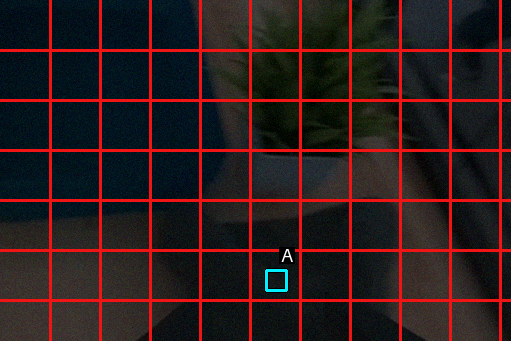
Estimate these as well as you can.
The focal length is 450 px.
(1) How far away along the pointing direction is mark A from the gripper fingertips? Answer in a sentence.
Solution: The gripper's remaining advance to be level with mark A is 6.5 inches.
